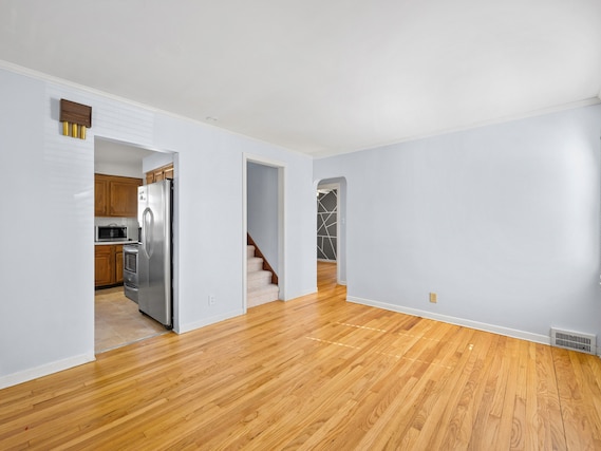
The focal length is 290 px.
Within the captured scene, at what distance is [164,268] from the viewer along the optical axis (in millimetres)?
3399

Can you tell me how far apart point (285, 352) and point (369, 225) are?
242 cm

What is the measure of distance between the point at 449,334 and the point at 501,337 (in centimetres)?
53

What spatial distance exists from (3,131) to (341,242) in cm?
550

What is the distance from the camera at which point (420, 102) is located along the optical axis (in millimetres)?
3022

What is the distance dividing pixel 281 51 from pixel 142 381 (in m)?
2.74

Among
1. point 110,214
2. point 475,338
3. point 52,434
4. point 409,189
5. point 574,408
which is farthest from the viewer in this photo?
point 110,214

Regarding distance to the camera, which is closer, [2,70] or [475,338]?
[2,70]

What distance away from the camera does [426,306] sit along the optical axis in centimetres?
403

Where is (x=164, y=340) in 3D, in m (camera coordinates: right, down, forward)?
(-1.48, 1.24, 3.12)

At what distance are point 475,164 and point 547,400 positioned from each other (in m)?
2.48

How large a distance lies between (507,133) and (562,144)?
1.63 feet

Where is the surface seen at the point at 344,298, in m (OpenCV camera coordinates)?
(0.74, 1.23, 5.01)

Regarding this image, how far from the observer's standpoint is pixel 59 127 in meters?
2.43

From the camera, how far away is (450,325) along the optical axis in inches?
147

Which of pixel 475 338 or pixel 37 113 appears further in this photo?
pixel 475 338

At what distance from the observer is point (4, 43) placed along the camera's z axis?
6.27ft

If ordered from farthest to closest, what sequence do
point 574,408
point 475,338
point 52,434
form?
1. point 475,338
2. point 574,408
3. point 52,434

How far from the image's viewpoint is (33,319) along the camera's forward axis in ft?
7.51

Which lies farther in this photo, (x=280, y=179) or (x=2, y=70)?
(x=280, y=179)

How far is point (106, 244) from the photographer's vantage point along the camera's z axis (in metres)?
5.62

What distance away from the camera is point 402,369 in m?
2.60

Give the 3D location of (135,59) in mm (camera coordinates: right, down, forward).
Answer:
(-1237, -1242, 2150)
